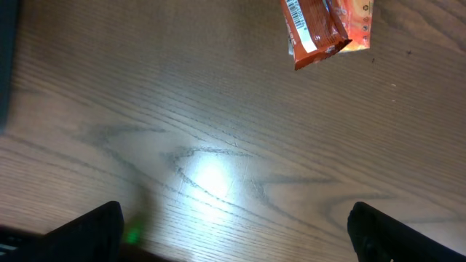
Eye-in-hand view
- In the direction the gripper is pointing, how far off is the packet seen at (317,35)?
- The approach depth from the fingertips to the packet seen at (317,35) is about 139 mm.
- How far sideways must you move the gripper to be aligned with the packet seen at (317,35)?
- The side offset from the fingertips to the packet seen at (317,35) works out to 69 mm to the right.
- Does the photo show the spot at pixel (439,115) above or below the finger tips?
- In the photo, the spot at pixel (439,115) is above the finger tips.
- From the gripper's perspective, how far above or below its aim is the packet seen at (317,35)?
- Measured in the wrist cam image, the packet seen at (317,35)'s vertical distance from the end effector's aim line is 58 mm up.
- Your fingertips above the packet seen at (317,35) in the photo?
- No.
